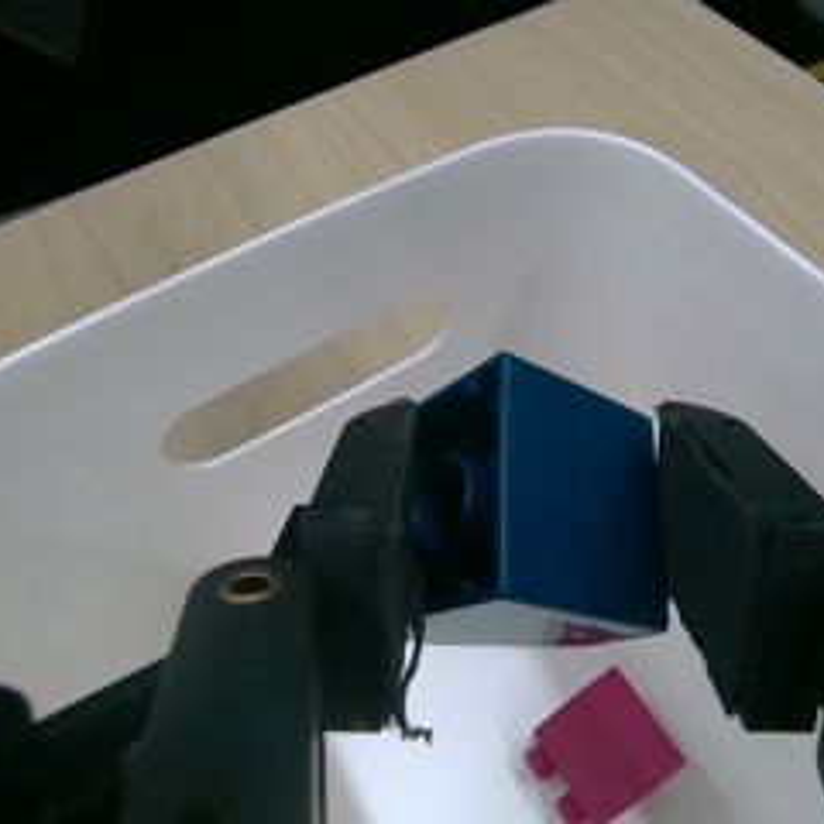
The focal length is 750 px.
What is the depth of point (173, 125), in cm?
63.4
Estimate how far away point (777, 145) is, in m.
0.387
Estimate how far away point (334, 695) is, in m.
0.075
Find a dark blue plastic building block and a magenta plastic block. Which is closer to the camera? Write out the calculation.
Dark blue plastic building block: at (554, 499), depth: about 8.9 cm
Magenta plastic block: at (605, 753), depth: about 21.5 cm
Comparison: 8.9 < 21.5
Closer: dark blue plastic building block
